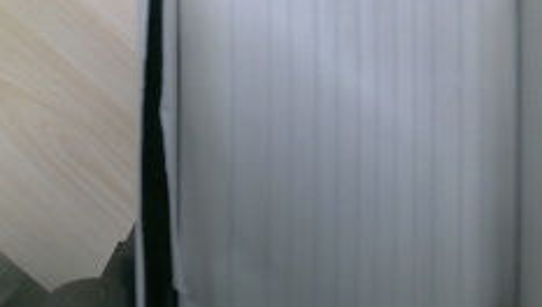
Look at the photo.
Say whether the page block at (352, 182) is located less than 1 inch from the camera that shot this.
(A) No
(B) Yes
(A)

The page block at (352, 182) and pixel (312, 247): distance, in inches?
0.4 inches

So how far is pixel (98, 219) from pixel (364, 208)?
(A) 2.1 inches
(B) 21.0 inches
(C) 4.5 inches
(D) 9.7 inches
(D)

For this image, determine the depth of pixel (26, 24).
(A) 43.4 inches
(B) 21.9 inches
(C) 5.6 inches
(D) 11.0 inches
(D)

